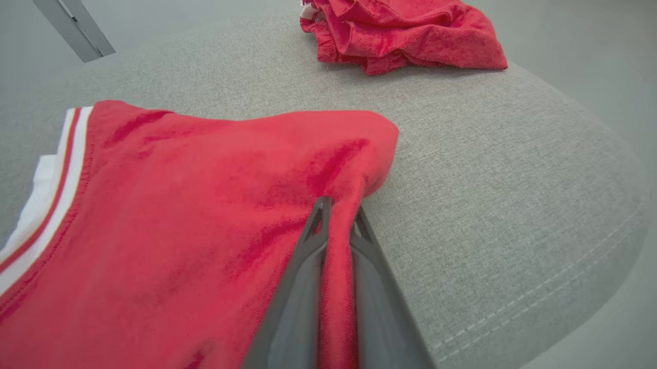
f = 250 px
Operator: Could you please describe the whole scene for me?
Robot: A dark grey gripper reaches in from the bottom of the view, over a grey, fabric-like surface with a stitched, rounded edge. A piece of red fabric with a white and red striped trim lies on the left and between the jaws, and another crumpled red piece rests near the top. Beyond the surface is a plain, pale grey background.
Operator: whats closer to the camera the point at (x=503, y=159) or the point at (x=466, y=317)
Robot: point at (x=466, y=317)
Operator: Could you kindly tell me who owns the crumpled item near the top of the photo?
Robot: I'm sorry, but I can't tell who owns it from the photo.
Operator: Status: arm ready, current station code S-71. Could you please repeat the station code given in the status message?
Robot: The station code is S-71.
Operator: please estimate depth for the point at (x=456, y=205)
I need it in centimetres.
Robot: 13.6
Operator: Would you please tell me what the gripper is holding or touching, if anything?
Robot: Red fabric with striped trim
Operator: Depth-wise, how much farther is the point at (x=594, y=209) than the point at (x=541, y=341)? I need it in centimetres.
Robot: 3.0
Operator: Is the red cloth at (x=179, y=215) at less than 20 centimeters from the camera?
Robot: yes
